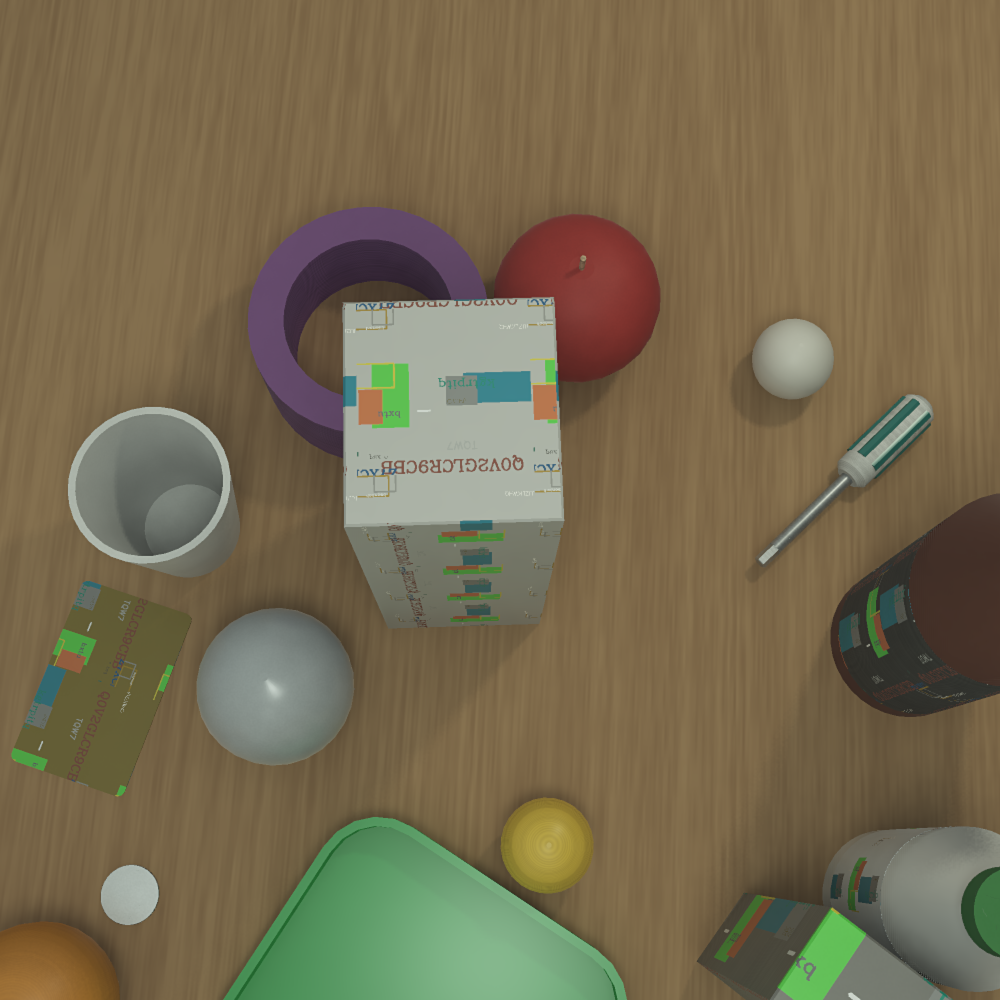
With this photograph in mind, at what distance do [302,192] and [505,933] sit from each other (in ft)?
1.195

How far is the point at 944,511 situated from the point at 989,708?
9.3 centimetres

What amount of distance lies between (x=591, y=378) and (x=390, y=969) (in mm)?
274

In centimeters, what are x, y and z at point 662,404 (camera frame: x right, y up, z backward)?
(7.7, 4.6, -66.6)

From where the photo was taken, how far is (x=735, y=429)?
2.178ft

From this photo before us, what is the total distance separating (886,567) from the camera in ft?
1.879

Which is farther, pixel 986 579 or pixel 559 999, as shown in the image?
pixel 559 999

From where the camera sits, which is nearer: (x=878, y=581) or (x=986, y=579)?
(x=986, y=579)

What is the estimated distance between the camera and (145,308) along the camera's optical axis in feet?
2.216

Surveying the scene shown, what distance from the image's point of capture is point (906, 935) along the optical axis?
50.2cm

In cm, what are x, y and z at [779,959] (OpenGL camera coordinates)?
(9.5, -15.6, -47.3)

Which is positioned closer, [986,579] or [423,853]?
[986,579]

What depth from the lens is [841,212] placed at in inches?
27.23

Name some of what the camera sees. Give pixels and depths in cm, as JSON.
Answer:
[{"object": "ball", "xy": [547, 845], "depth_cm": 57.8}]

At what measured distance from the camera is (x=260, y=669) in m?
0.567

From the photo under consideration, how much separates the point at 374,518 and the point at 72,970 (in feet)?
0.813

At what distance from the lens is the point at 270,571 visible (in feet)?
2.116

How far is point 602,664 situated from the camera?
2.087 ft
